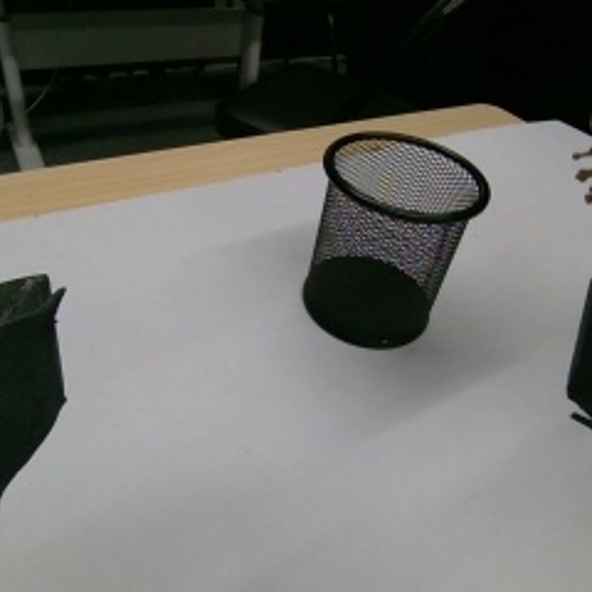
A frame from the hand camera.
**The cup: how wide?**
approx. 0.075 metres

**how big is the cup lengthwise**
approx. 0.126 metres

